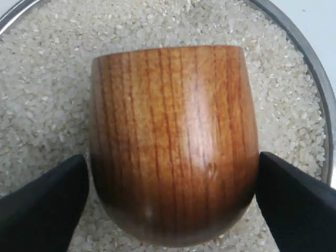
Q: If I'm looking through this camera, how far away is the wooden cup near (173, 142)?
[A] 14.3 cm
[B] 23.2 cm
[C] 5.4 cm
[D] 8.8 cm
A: D
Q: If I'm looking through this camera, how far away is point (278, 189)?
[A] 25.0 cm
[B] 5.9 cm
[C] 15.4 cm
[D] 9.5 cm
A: D
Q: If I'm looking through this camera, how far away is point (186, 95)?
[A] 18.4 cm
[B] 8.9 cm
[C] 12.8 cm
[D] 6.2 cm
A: B
